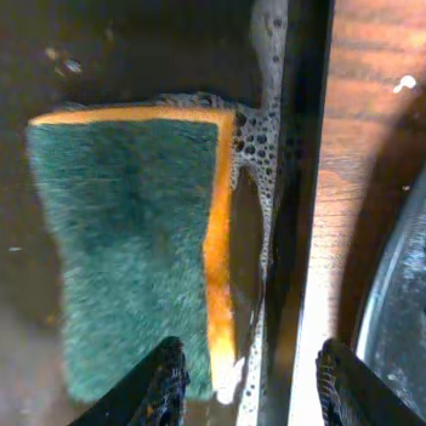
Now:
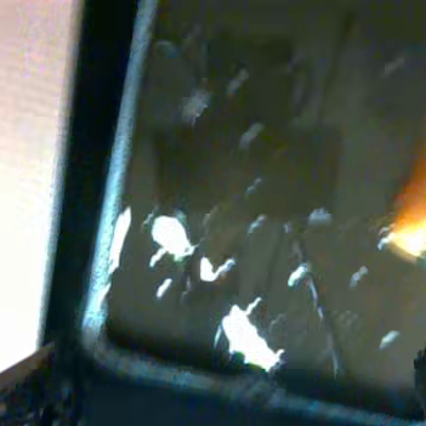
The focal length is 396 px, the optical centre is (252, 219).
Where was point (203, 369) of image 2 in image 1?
out of view
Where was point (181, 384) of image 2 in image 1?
out of view
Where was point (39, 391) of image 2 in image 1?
on the gripper
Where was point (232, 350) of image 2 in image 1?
out of view
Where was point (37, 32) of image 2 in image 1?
out of view
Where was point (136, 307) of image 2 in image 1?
out of view
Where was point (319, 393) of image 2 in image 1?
out of view
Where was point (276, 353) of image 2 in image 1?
out of view
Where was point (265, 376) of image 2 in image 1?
out of view
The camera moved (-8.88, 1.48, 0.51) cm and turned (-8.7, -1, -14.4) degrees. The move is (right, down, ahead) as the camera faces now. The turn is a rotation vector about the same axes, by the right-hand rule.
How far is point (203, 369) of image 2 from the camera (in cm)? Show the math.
Match in image 1: out of view, so can't triangulate
Depth by eye ≈ 17.8 cm
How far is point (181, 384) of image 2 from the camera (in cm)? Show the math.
Match in image 1: out of view, so can't triangulate
Depth by eye ≈ 17.6 cm
